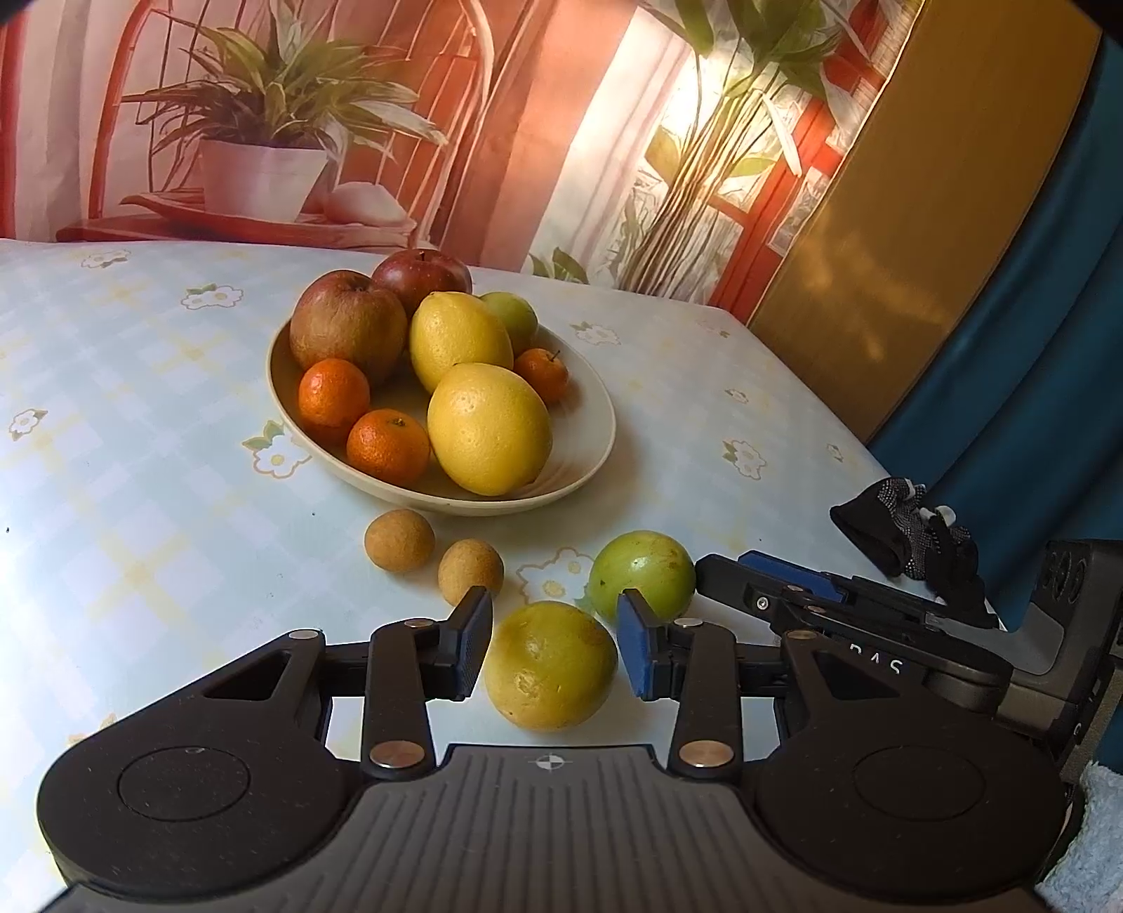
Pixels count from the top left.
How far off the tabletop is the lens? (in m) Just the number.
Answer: 0.183
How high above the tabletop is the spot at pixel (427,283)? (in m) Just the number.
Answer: 0.057
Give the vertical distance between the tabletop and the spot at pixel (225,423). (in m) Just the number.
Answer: 0.000
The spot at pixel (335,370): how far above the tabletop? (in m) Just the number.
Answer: 0.043
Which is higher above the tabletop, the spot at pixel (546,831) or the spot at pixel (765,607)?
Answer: spot at pixel (546,831)
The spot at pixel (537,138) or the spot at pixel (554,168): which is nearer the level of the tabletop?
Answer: spot at pixel (554,168)
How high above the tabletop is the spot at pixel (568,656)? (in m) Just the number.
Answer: 0.044
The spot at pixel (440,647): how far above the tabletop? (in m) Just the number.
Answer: 0.086
